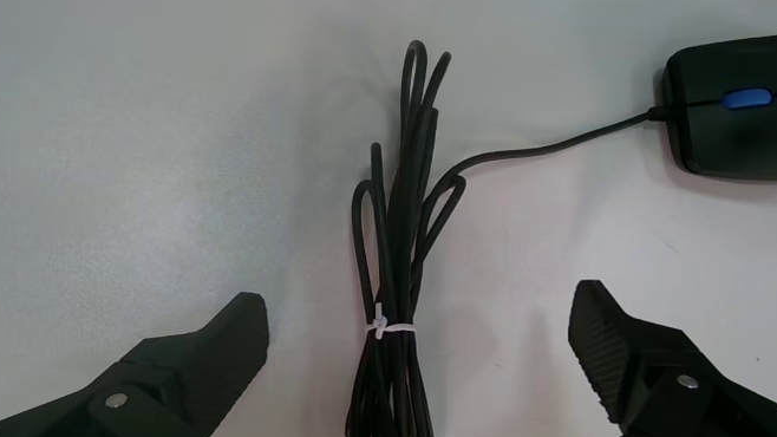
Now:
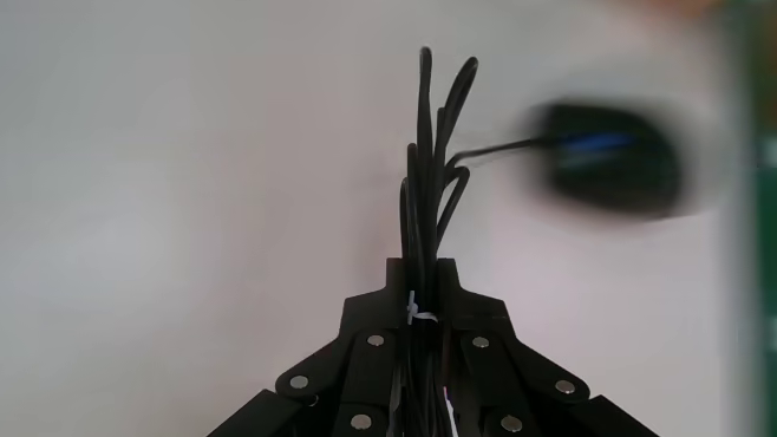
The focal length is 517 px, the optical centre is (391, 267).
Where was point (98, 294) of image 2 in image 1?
[220, 257]
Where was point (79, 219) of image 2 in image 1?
[192, 167]
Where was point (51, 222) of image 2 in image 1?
[161, 173]
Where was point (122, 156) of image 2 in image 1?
[235, 90]
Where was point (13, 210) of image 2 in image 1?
[118, 160]
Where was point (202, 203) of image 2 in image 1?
[331, 143]
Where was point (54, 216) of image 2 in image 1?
[164, 166]
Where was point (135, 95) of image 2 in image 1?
[245, 15]
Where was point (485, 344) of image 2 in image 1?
on the gripper
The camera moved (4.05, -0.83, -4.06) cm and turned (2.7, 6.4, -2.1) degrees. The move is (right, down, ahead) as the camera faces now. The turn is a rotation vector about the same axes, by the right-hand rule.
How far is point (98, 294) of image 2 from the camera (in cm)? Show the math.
Match in image 1: (220, 257)
Lens distortion: small
Corrected for the turn = (220, 257) rotated by (-2.7, -6.4, 2.1) degrees = (153, 274)
Shift in x = 153 - 98 = 55 px
Pixels from centre = 153 - 391 = -238 px
Depth = (focal length × move right - pixels from centre × move ahead) / shift = (517 × 4.05 - (-238) × (-4.06)) / 55 = (2093.85 - 966.28) / 55 = 1127.57 / 55 = 20.5 cm
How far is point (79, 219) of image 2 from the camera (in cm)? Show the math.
Match in image 1: (192, 167)
Lens distortion: small
Corrected for the turn = (192, 167) rotated by (-2.7, -6.4, 2.1) degrees = (128, 179)
Shift in x = 128 - 79 = 49 px
Pixels from centre = 128 - 391 = -263 px
Depth = (focal length × move right - pixels from centre × move ahead) / shift = (517 × 4.05 - (-263) × (-4.06)) / 49 = (2093.85 - 1067.78) / 49 = 1026.07 / 49 = 20.9 cm
